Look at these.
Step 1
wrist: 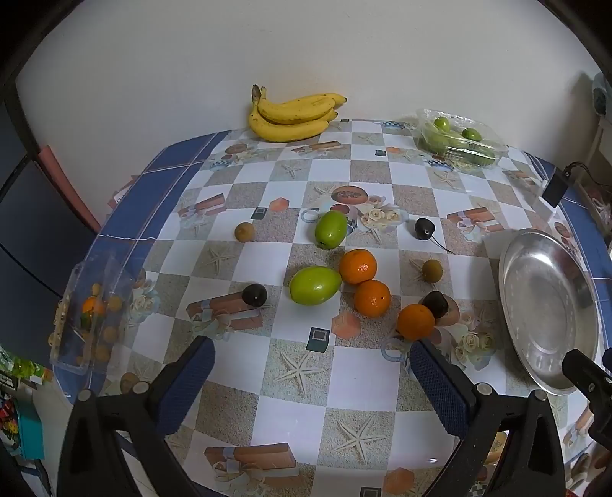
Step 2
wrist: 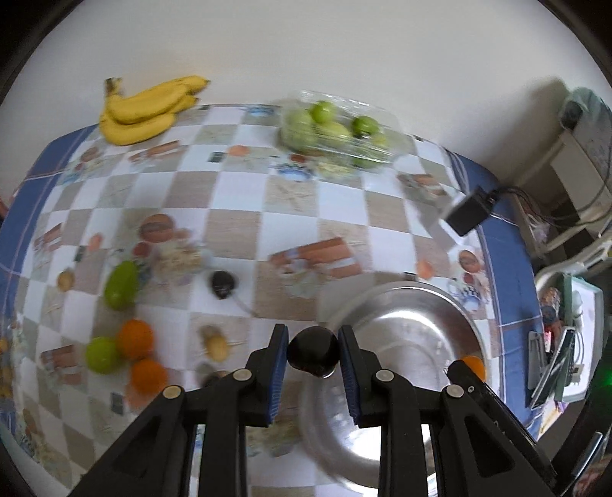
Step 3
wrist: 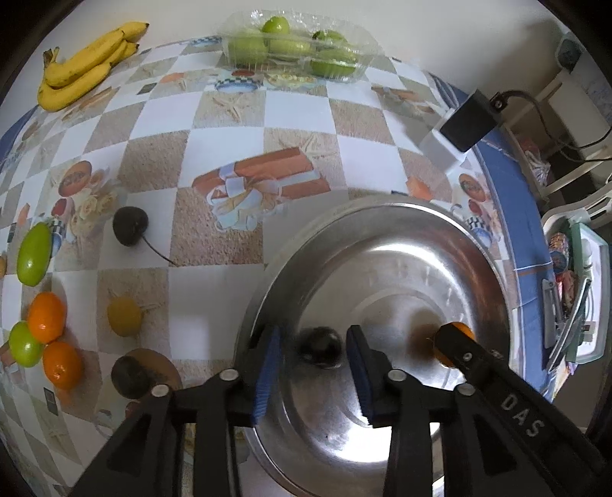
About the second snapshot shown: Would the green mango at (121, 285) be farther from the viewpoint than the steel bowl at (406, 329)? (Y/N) N.
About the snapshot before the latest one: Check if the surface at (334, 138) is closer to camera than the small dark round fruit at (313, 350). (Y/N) N.
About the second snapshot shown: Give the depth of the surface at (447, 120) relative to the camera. I'd estimate 36.5 cm.
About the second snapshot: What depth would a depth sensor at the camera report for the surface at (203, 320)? The camera is 21.8 cm from the surface at (203, 320).
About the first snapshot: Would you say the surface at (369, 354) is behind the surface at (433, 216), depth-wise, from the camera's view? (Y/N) N.
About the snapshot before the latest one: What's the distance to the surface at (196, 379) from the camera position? Estimated at 19.5 cm.
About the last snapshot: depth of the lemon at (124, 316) Roughly 10.9 cm.
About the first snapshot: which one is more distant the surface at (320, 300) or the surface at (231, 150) Looks like the surface at (231, 150).
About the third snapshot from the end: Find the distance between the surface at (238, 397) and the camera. Its depth is about 20.8 cm.
